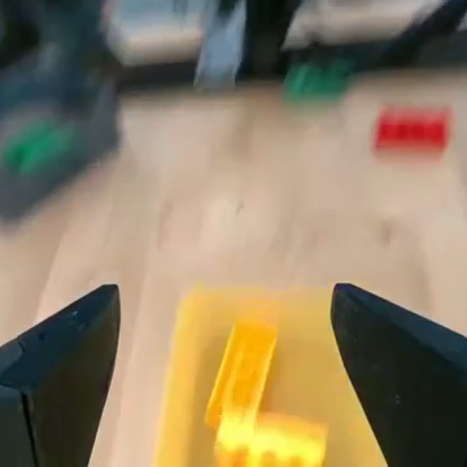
Identify which of the yellow bin located at (308, 393) and the green block located at (55, 142) is farther from the gripper's fingertips.
Answer:
the green block
Compared with the red block located at (411, 129), is the yellow bin located at (308, 393) further right or left in the photo?
Answer:
left
If the robot picked up the red block located at (411, 129) and carried it over to the yellow bin located at (308, 393), would it move up or down in the image?
Answer:
down
